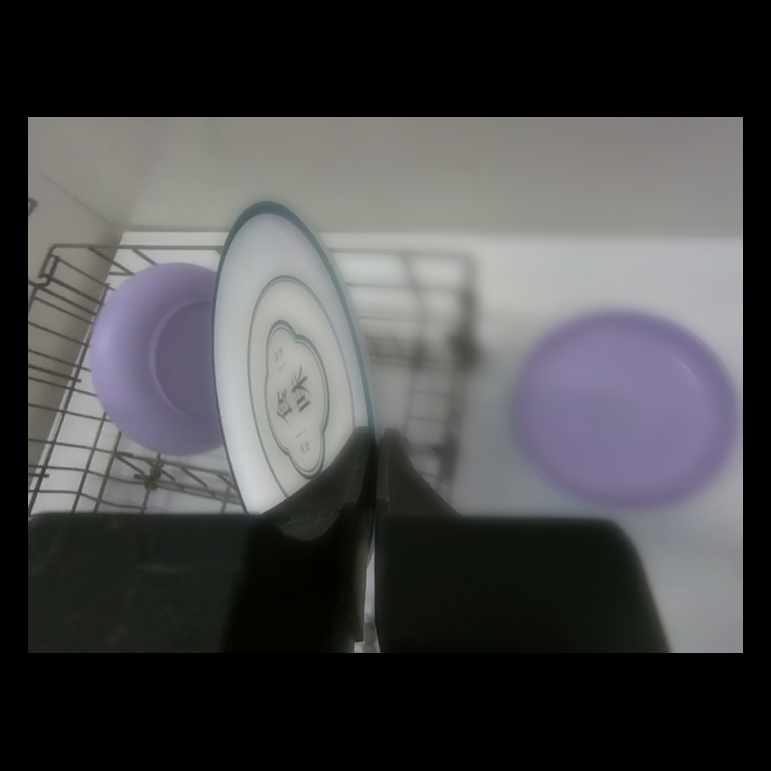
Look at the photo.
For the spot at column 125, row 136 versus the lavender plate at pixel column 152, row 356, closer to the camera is the lavender plate at pixel column 152, row 356.
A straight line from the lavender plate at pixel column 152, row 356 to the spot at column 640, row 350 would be 447mm long.
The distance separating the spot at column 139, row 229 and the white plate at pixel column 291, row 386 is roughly 652mm.
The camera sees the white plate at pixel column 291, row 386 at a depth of 208mm.
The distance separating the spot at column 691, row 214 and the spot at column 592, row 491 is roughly 308mm.
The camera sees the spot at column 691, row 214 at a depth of 455mm.
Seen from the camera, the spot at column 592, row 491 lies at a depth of 417mm.
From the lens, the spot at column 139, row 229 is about 693mm away.
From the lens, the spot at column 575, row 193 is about 454mm away.
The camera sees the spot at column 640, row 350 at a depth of 434mm.
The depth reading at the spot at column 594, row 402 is 438mm.
